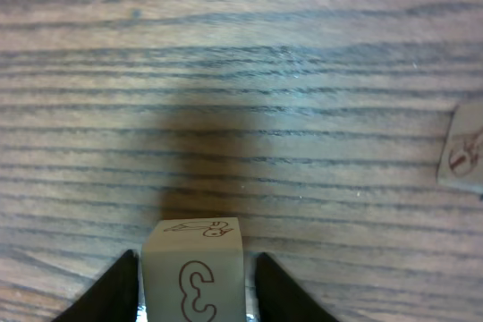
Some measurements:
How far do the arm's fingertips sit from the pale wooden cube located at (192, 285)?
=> 0.6 inches
